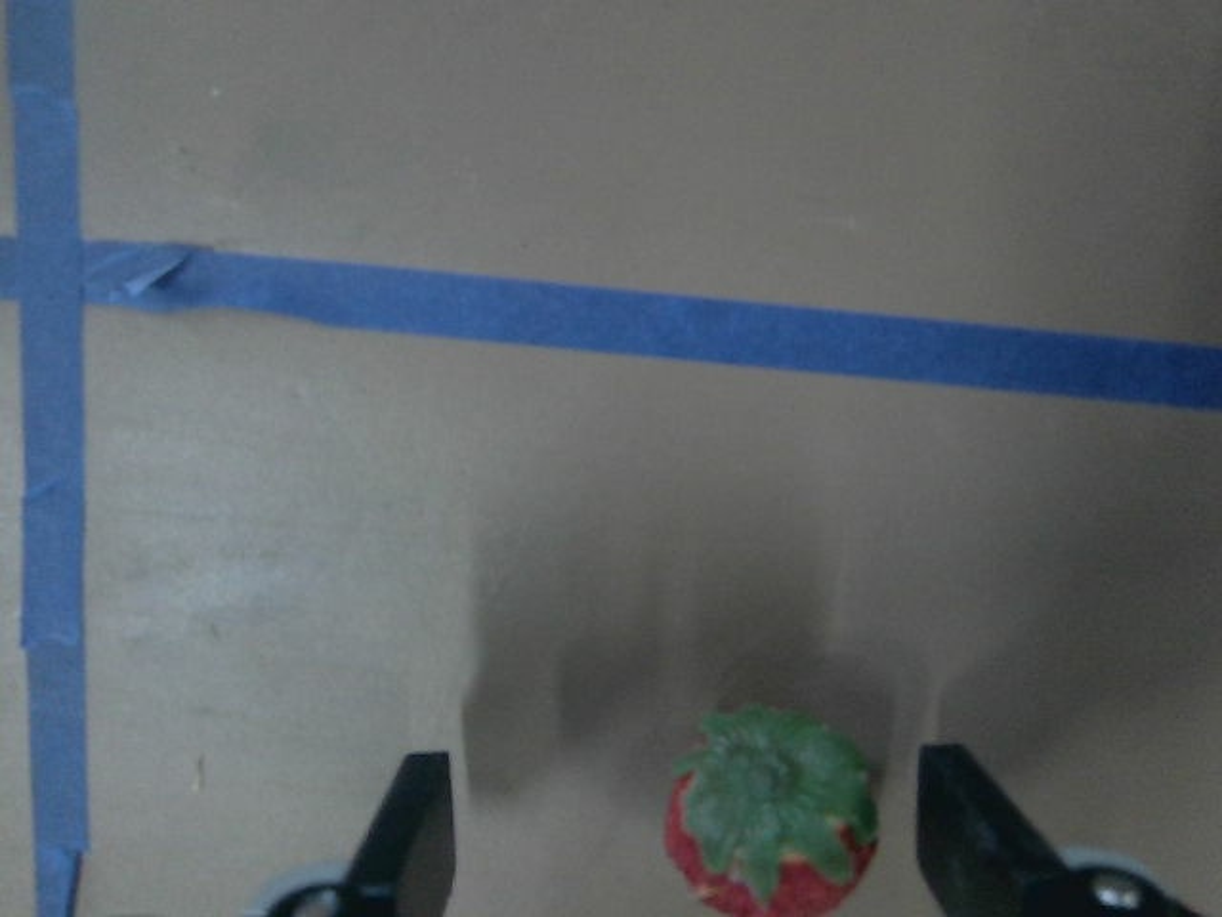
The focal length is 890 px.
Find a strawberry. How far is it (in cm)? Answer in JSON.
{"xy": [770, 820], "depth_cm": 12.7}
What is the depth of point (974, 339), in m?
0.140
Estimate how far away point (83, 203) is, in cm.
13.6
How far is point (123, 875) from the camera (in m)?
0.158
